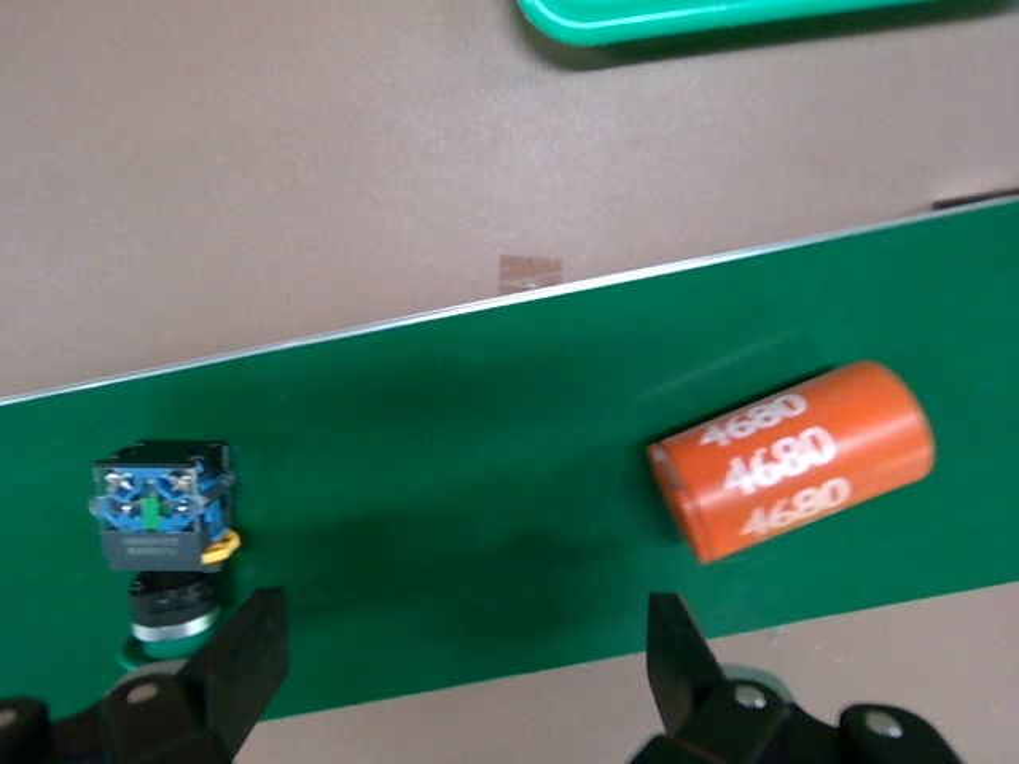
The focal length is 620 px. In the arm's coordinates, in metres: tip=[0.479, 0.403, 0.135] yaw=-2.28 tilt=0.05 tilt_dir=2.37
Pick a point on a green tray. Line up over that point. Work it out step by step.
Green tray: at (639, 24)
Going straight down, the gripper lands at: (483, 510)
Offset right in the image ~ 0.064 m
Offset up in the image ~ 0.187 m
Image right, in the arm's axes = (cos(yaw), sin(yaw)) = (cos(-2.28), sin(-2.28)) = (-0.651, -0.759)
Image up, in the arm's axes = (-sin(yaw), cos(yaw)) = (0.759, -0.651)
Move = offset right * image right + offset up * image up = 0.064 * (-0.651, -0.759) + 0.187 * (0.759, -0.651) = (0.100, -0.170) m
Goal = tip + move = (0.479, 0.403) + (0.100, -0.170) = (0.579, 0.233) m
Distance to move = sqrt(0.100**2 + (-0.170)**2) = 0.197 m
Already lined up (within 0.02 m)? 0.197 >= 0.02, so no
